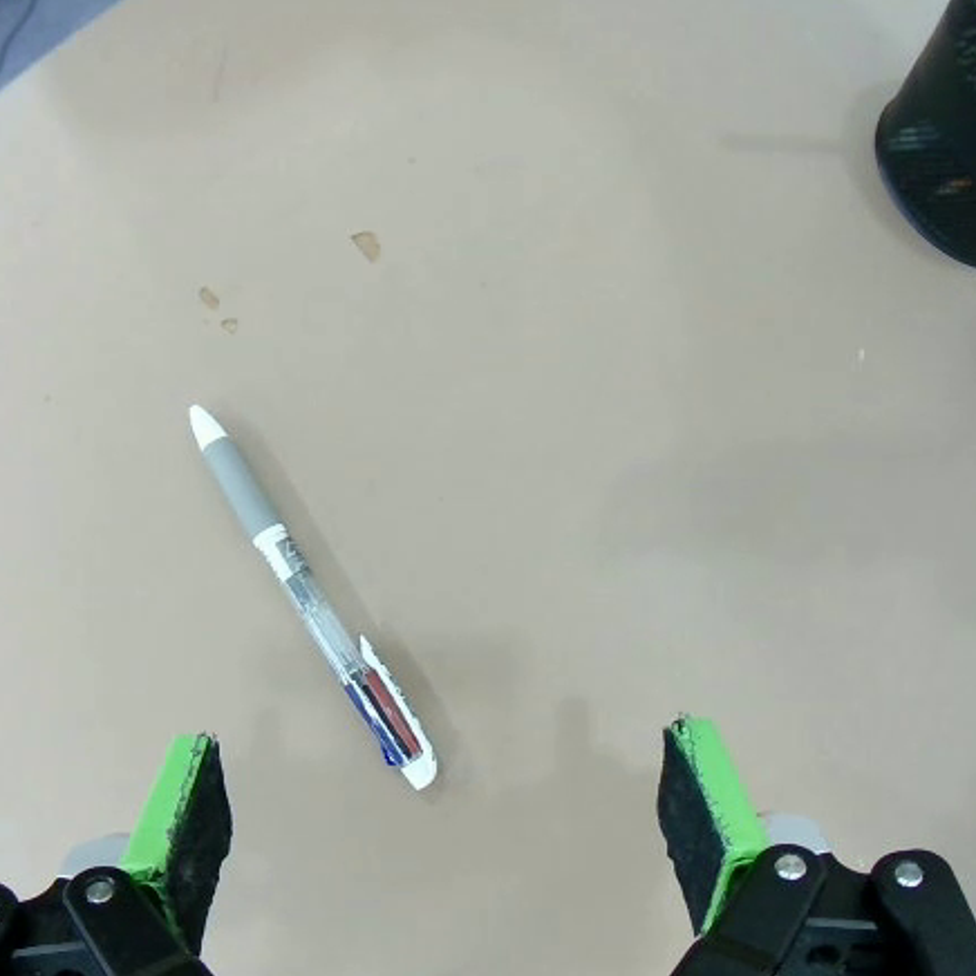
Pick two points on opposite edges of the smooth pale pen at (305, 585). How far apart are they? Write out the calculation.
Physical span ≈ 14.0 cm
Edges: (194, 405), (429, 784)
Span in pixels = √((429 - 194)² + (784 - 405)²) = 446 px
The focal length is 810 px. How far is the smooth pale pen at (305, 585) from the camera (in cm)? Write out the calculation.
Distance = focal length · physical span / span in pixels = 810 · 14.0 / 446 = 25.4 cm
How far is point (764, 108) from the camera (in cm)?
24.9
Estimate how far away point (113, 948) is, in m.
0.084
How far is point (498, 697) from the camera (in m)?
0.240
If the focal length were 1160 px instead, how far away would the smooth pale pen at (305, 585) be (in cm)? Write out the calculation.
Distance = focal length · physical span / span in pixels = 1160 · 14.0 / 446 = 36.4 cm
